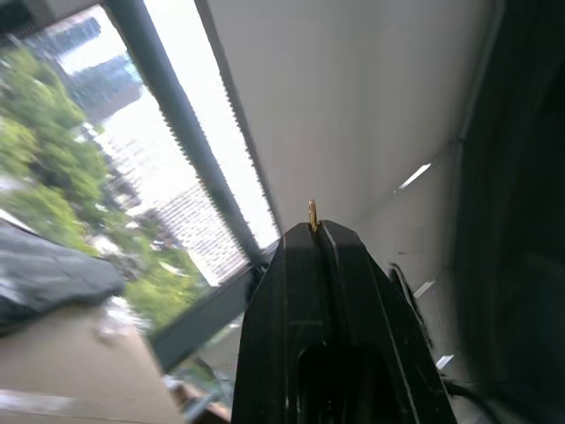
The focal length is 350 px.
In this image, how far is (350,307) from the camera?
6.4 centimetres

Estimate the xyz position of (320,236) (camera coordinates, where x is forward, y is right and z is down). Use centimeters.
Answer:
(8.4, 0.9, 0.6)

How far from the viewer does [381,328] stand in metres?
0.06

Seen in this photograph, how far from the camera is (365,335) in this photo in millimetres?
60

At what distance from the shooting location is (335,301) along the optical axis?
0.07 metres

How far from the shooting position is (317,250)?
0.08 m

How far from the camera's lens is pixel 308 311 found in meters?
0.06

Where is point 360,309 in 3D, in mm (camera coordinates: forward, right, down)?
(64, 14, 18)

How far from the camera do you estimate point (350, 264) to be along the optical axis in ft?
0.24

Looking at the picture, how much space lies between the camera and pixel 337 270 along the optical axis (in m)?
0.07

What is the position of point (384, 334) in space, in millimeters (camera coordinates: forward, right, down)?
(61, 18, 21)

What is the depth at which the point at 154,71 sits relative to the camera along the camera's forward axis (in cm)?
85.9
